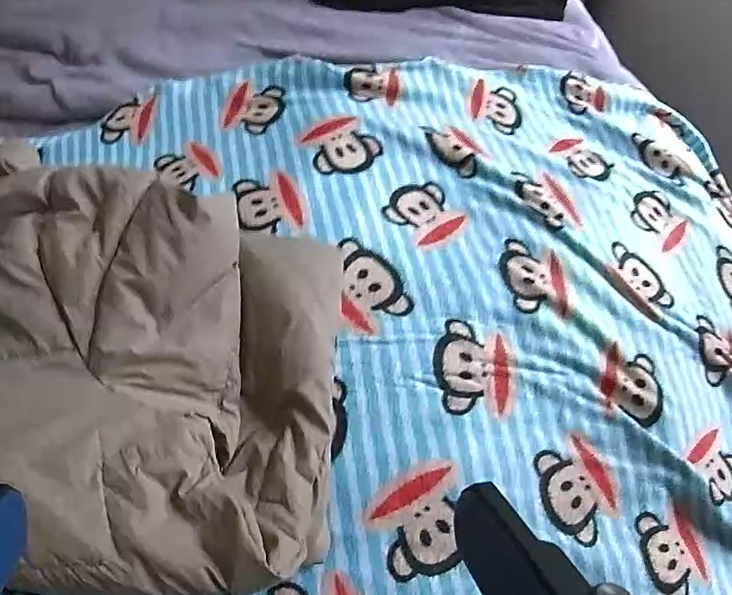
Depth reading at pixel (373, 567)? No need to be exact. Reply in plain English.
The image puts pixel (373, 567) at a depth of 30 centimeters.
How far is pixel (373, 538) from where the picture was taken? No need to be exact. Reply in plain English.
Along the camera's viewing axis, pixel (373, 538) is 31 centimeters out.
Please determine how far apart pixel (330, 592) and pixel (514, 531) are. No need to be exact. Reply in plain English.
The actual distance between pixel (330, 592) and pixel (514, 531) is close to 25 centimeters.
Looking at this photo, what's the depth of pixel (135, 447)? No need to be exact. Reply in plain English.
Relative to the camera, pixel (135, 447) sits at a depth of 23 centimeters.
Please report the distance between the lens and pixel (128, 151). No need to be exact. Reply in plain English.
The image puts pixel (128, 151) at a depth of 51 centimeters.
In this picture, how far from the camera is pixel (82, 581)? No need to be exact. Reply in plain English.
Looking through the camera, pixel (82, 581) is about 19 centimeters away.
depth from camera for pixel (330, 592)
No need to be exact. Reply in plain English.
The distance between the lens and pixel (330, 592) is 29 centimeters.
Range to pixel (514, 531)? No need to be exact. Reply in plain English.
From where the picture was taken, pixel (514, 531) is about 9 centimeters away.
